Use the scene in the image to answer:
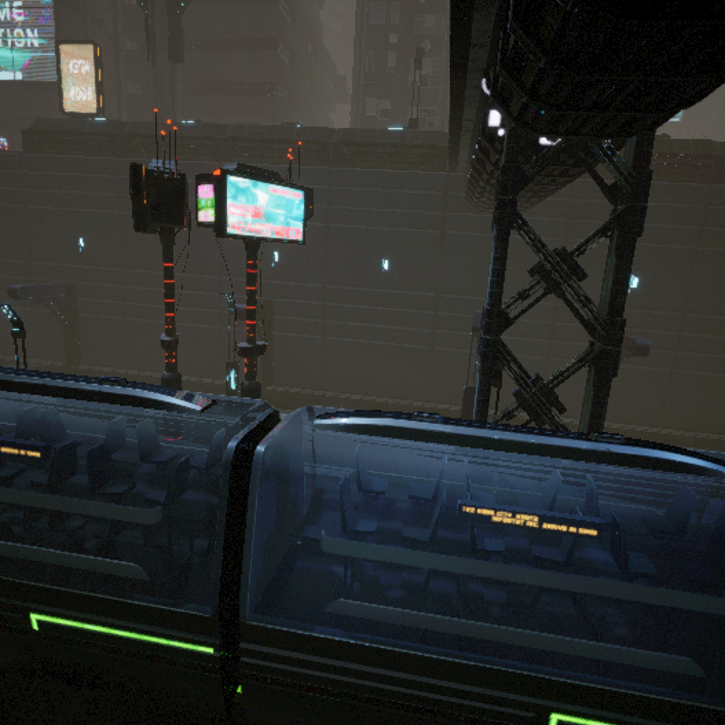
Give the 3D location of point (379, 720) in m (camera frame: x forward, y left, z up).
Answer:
(6.99, -0.28, -5.48)

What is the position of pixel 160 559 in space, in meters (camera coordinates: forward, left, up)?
(9.30, 4.06, -3.95)

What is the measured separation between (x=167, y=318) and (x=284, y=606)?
814 cm

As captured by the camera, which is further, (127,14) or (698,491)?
(127,14)

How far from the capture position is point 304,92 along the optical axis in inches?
1487

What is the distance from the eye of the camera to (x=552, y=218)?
68.6ft

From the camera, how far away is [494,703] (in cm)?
649

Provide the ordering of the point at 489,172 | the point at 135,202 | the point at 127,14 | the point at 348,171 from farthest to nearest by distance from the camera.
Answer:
the point at 127,14 > the point at 348,171 > the point at 489,172 > the point at 135,202

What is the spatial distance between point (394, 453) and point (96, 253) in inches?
826

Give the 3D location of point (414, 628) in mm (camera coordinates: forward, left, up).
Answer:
(7385, -880, -4344)

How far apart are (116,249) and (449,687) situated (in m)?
26.9

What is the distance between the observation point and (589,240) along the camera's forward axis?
8.95 metres

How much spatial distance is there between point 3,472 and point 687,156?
2687cm

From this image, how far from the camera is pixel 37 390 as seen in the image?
26.3 ft

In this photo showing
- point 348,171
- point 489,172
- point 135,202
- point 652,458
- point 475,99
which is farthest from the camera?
point 348,171

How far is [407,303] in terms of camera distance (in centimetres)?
2298

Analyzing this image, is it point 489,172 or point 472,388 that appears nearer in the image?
point 489,172

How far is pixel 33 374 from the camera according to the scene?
8247 millimetres

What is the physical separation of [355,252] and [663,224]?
14975 millimetres

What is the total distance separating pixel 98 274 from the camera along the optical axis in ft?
85.3

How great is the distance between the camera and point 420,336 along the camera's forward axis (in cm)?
2325

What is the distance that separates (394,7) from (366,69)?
164 inches

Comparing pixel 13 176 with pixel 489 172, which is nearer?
pixel 489 172
